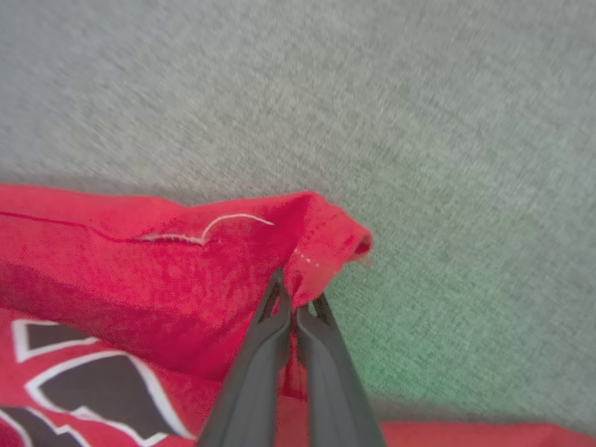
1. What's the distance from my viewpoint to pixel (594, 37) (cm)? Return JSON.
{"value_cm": 11.0}
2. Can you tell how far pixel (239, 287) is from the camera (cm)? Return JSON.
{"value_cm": 9.4}
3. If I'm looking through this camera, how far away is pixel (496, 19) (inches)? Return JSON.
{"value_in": 4.3}
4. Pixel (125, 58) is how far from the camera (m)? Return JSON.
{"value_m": 0.105}
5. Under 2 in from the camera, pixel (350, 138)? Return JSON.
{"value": false}
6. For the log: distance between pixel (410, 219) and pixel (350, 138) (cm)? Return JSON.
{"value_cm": 3.4}
